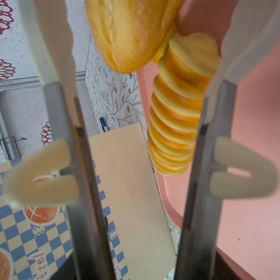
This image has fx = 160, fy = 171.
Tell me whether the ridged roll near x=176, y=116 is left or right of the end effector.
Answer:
To grasp the ridged roll near x=176, y=116, the jaws have to slide right.
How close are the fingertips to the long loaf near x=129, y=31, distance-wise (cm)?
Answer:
Measured at the fingertips, my distance to the long loaf near x=129, y=31 is 12.0 cm.
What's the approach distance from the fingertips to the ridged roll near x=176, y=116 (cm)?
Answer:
The fingertips would draw level with the ridged roll near x=176, y=116 after a forward move of 6.3 cm.
